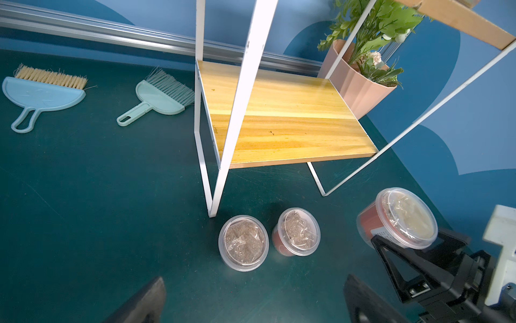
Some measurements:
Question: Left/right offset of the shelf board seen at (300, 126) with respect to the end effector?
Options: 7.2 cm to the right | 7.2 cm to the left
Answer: 7.2 cm to the right

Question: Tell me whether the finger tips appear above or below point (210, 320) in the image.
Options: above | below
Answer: above

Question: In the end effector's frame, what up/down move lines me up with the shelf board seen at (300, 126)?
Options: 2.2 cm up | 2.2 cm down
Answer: 2.2 cm up

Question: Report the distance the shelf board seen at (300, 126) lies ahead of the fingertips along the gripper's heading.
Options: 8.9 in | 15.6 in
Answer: 8.9 in

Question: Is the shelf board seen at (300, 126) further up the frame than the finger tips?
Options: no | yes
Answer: yes

